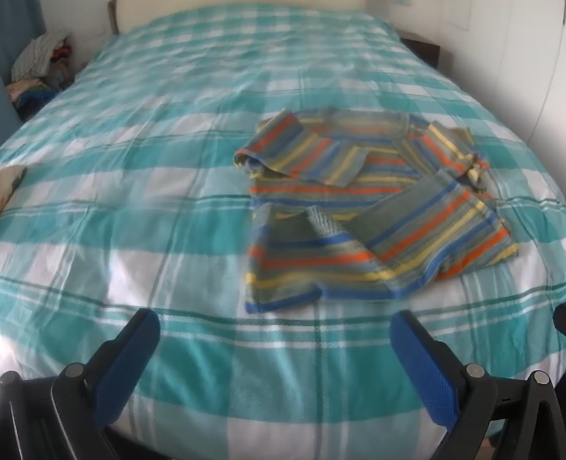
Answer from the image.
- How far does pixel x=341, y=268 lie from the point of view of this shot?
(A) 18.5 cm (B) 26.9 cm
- B
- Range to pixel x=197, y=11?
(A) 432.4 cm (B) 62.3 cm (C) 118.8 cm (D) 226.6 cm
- C
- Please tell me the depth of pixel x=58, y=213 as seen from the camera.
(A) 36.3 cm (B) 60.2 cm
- A
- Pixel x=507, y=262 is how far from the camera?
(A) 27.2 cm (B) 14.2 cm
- A
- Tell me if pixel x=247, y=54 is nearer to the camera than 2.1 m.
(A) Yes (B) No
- A
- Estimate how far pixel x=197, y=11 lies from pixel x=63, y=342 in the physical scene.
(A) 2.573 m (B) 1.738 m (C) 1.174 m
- B
